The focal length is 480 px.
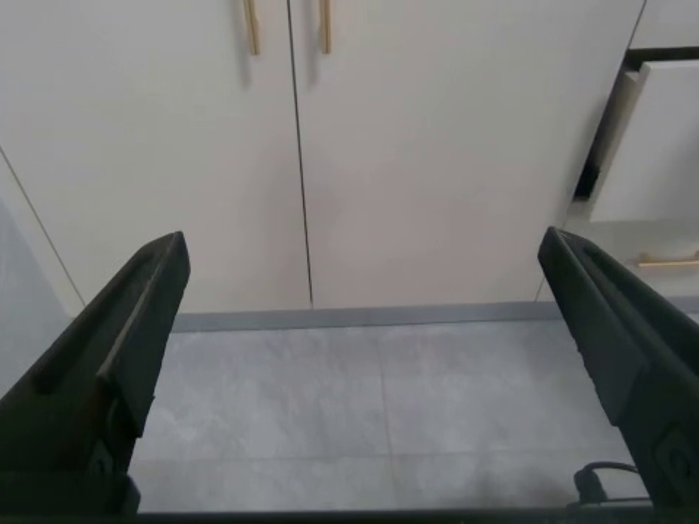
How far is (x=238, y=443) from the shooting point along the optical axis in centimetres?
80.6

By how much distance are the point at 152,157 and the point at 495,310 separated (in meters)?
0.70

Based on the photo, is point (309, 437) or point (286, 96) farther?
point (309, 437)

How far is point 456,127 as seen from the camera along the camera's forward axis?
0.66 metres

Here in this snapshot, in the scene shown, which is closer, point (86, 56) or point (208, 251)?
point (86, 56)

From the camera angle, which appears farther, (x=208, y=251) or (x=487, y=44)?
(x=208, y=251)

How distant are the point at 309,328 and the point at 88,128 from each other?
54.6 cm

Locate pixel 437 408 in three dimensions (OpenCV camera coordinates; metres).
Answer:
(0.156, 0.263, 0.861)

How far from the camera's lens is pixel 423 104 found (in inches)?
24.79

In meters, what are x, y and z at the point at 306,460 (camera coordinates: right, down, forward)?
(-0.073, 0.331, 0.788)

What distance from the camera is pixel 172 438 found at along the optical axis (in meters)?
0.81

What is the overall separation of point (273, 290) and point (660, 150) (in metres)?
0.62

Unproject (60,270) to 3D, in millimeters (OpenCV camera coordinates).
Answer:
(-473, 13, 760)

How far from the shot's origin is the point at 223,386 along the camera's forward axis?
0.89 meters

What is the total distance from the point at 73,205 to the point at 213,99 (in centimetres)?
27.5

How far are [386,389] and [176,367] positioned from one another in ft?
1.33

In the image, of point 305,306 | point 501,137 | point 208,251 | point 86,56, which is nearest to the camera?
point 86,56

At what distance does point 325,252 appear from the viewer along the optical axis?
78.9 cm

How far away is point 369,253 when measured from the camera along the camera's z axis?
0.80m

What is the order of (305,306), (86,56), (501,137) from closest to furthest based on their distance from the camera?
(86,56) < (501,137) < (305,306)

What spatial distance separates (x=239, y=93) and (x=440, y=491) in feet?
2.16

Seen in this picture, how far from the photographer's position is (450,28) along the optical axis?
568mm

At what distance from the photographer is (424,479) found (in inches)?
30.19
